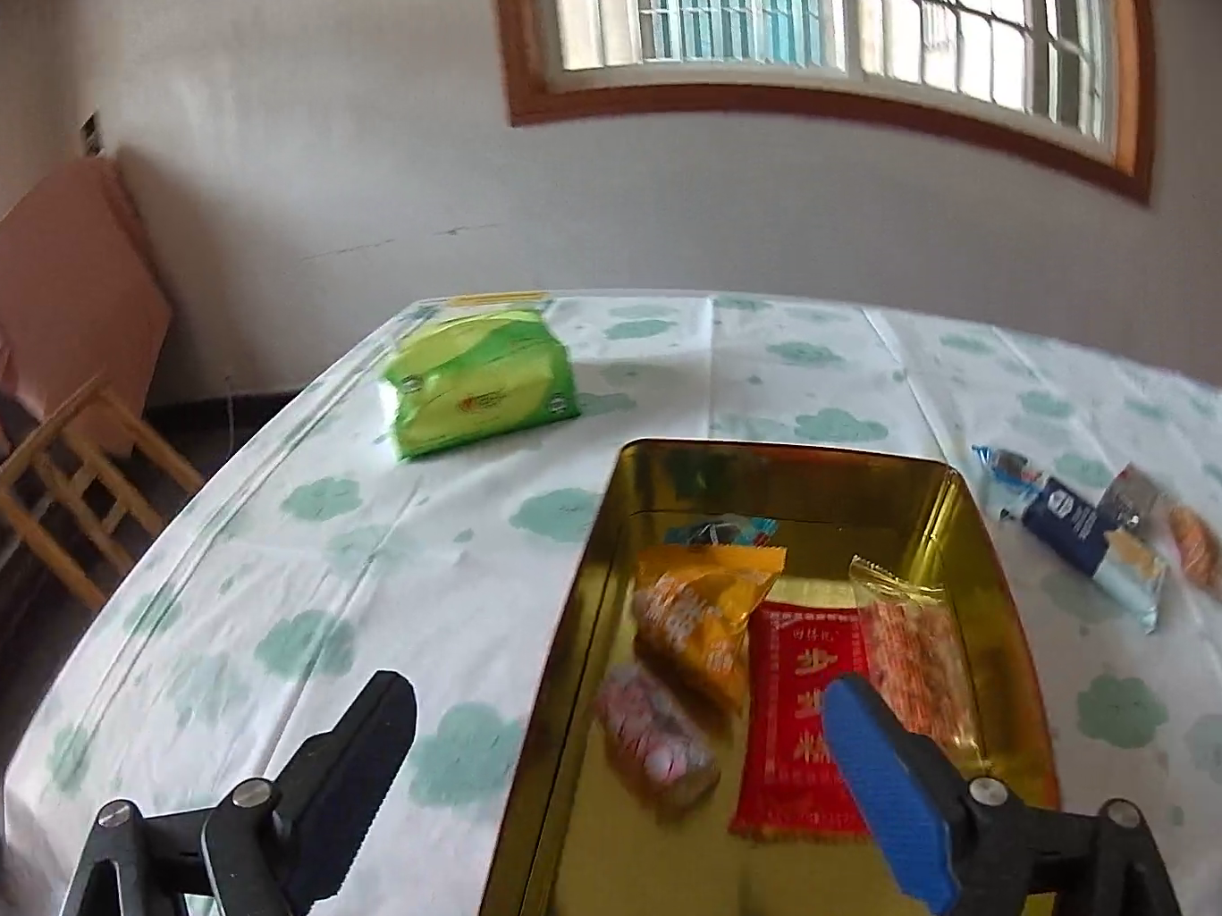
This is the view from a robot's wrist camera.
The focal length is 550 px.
[request] If the orange snack packet at [695, 595] is handed over to where the green tissue pack sits, which way does it travel in the image, left or right? Answer in JSON.
[reply] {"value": "left"}
[request] Which horizontal direction in the camera image points from the red packet at [794, 793] toward the green tissue pack: left or right? Answer in JSON.
[reply] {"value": "left"}
[request] With one ping from a sonar on the camera, would it pick up the echo off the red packet at [794, 793] after the one off the green tissue pack? Answer in JSON.
[reply] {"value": "no"}
[request] Which would use up more space in a suitcase: the green tissue pack or the orange snack packet at [695, 595]? Answer in JSON.
[reply] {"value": "the green tissue pack"}
